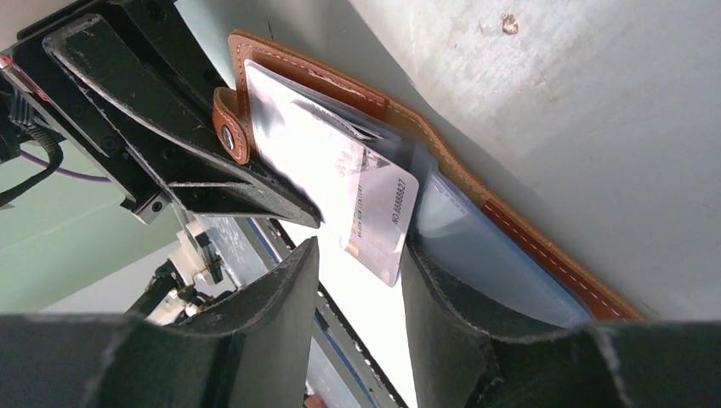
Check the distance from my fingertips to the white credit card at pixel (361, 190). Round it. 3 cm
